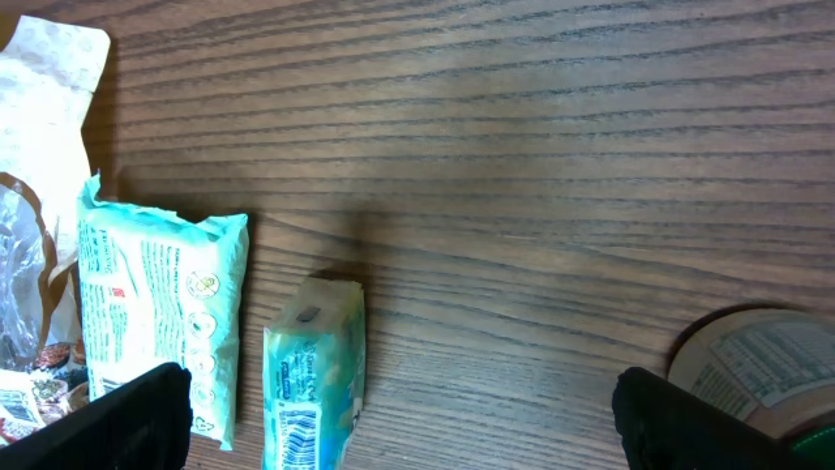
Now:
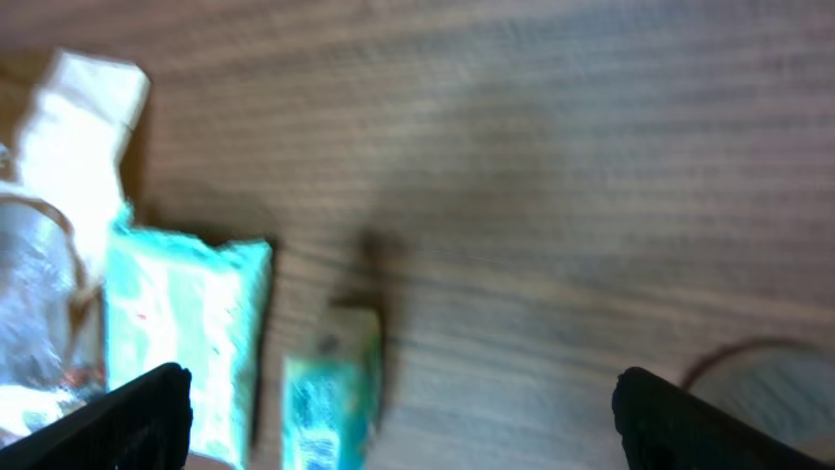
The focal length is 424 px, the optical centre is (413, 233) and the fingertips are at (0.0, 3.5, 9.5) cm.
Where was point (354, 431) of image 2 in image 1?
[336, 402]
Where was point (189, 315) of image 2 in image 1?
[166, 289]
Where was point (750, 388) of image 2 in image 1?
[738, 349]
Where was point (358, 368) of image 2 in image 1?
[340, 339]
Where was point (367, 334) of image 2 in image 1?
[350, 306]
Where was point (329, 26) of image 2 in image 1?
out of view
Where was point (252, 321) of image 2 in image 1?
[231, 294]
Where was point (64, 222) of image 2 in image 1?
[31, 196]
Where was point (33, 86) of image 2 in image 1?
out of view
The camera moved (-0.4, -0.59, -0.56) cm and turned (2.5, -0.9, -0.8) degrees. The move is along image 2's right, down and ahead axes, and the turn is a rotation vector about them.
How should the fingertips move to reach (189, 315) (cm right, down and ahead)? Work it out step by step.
In image 1: (166, 289)
Lens distortion: small
Without the rotation = (166, 289) rotated by (-2.5, 0.9, 0.8) degrees = (172, 304)
Disparity in x = 172 - 189 = -17 px
Pixels from centre = 172 - 413 = -241 px
Depth = (focal length * move right - pixels from centre * move ahead) / disparity = (424 * (-0.4) - (-241) * (-0.56)) / (-17) = (-169.6 - 134.96) / (-17) = -304.56 / (-17) = 17.9 cm
Right of the camera = (x - centre x) * depth / focal length = (189 - 413) * 17.9 / 424 = -9.5 cm
Down from the camera = (y - centre y) * depth / focal length = (315 - 233) * 17.9 / 424 = 3.5 cm
From the fingertips = (right, down, depth) - fingertips = (-9.5, 3.5, 17.9) - (0.0, 3.5, 9.5) = (-9.5, 0.0, 8.4) cm
Is that point where the fingertips would close? no
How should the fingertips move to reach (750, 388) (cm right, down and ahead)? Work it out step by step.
In image 1: (738, 349)
Lens distortion: small
Without the rotation = (738, 349) rotated by (-2.5, 0.9, 0.8) degrees = (751, 375)
Disparity in y = 375 - 388 = -13 px
Pixels from centre = 375 - 233 = 142 px
Depth = (focal length * move down - pixels from centre * move ahead) / disparity = (424 * (-0.59) - 142 * (-0.56)) / (-13) = (-250.16 - (-79.52)) / (-13) = -170.64 / (-13) = 13.1 cm
Right of the camera ~ 10.6 cm
Down from the camera ~ 4.9 cm
From the fingertips = (right, down, depth) - fingertips = (10.6, 4.9, 13.1) - (0.0, 3.5, 9.5) = (10.6, 1.4, 3.6) cm
Is that point where the fingertips would close? no
